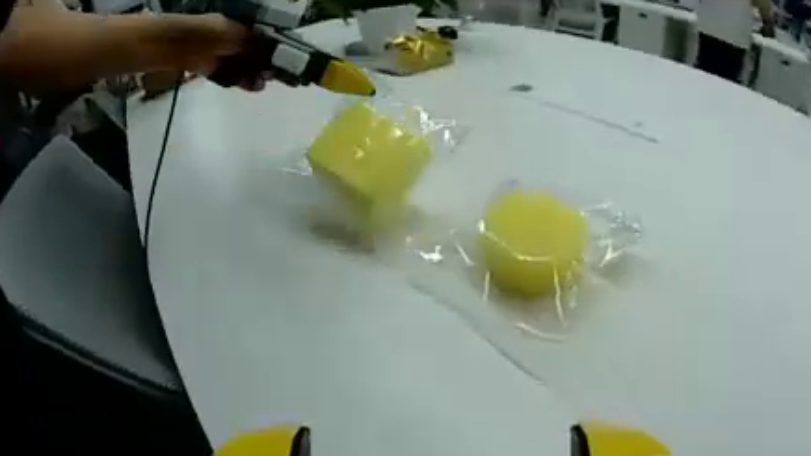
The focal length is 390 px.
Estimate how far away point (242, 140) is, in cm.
55.2
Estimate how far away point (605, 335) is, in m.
0.24
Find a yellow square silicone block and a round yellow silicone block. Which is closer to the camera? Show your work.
Yellow square silicone block: at (367, 153), depth ≈ 32.8 cm
Round yellow silicone block: at (532, 237), depth ≈ 26.4 cm
Depths: 26.4 < 32.8
Closer: round yellow silicone block
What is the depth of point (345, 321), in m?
0.27
